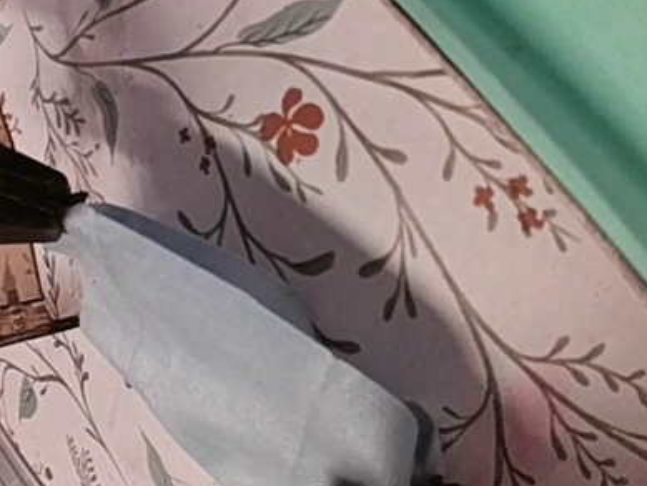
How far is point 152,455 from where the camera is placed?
6.14 inches

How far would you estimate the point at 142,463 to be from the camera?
16.1 cm

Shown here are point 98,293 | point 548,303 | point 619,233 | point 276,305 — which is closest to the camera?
point 619,233

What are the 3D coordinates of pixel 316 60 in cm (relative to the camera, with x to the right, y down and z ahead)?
(-0.2, -3.5, 10.6)

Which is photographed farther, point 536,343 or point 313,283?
point 313,283

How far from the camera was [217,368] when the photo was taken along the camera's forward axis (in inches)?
4.47

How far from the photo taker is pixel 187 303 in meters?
0.111

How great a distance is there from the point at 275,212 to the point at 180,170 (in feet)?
0.107

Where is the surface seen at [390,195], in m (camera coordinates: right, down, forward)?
(0.012, -0.008, 0.099)

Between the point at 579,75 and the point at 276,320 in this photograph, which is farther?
the point at 276,320

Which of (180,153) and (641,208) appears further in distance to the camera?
(180,153)

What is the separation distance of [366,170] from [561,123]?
0.040m

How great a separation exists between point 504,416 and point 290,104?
7.1 cm

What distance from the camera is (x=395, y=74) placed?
0.315 ft

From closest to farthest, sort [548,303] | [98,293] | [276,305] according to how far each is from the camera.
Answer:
[548,303] → [276,305] → [98,293]

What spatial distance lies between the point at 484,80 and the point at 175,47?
9.0 centimetres

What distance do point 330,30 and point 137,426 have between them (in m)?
0.125

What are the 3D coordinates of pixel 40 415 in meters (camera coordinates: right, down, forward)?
(-0.117, 0.071, 0.207)

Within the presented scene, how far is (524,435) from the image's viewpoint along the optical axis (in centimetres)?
8.7

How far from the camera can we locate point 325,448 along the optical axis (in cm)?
10.0

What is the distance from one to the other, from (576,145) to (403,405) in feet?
0.177

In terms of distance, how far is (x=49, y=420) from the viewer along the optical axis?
202mm

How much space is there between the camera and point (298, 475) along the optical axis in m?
0.107
